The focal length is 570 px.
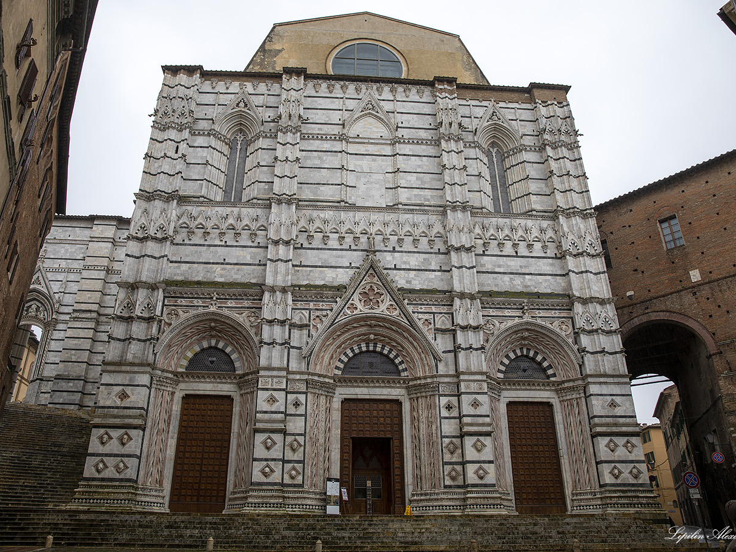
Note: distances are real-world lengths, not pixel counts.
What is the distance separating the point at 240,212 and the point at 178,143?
4.10m

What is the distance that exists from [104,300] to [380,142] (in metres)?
15.0

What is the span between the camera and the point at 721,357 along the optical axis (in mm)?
21113

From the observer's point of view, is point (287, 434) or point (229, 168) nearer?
point (287, 434)

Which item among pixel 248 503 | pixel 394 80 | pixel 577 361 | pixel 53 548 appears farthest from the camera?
pixel 394 80

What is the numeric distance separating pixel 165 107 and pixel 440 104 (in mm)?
11259

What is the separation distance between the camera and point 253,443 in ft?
55.9

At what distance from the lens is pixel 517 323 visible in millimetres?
19759

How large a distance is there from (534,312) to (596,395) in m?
3.37

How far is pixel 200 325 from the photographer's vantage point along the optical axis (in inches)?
745

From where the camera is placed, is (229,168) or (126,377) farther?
(229,168)

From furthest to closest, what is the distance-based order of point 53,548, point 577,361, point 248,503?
point 577,361, point 248,503, point 53,548

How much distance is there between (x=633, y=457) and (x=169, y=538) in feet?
45.2

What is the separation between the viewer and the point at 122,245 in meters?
28.3

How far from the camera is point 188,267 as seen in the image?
19.8 meters

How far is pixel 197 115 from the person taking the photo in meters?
23.1

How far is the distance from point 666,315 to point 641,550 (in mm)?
11625

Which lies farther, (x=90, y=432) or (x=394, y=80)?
(x=394, y=80)

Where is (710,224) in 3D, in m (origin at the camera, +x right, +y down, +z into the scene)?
(13.52, -2.03, 22.79)

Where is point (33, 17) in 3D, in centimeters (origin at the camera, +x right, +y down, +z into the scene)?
(-707, -546, 1179)

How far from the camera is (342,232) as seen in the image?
68.4 feet

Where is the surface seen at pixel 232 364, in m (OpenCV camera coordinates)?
(-4.53, 2.96, 18.91)

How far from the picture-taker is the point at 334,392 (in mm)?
18727
